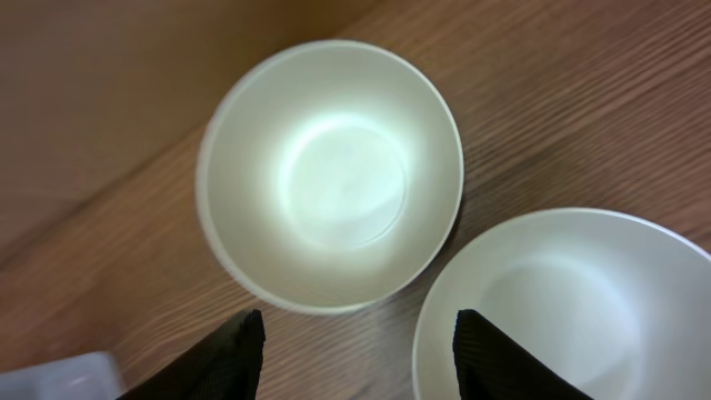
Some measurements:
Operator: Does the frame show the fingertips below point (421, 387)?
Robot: no
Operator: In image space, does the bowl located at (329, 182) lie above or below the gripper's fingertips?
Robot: above
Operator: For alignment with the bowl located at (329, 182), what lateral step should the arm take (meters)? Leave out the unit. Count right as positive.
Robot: -0.019
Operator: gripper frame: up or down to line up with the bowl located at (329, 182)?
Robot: down
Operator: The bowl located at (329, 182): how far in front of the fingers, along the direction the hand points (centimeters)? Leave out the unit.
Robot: 19.4
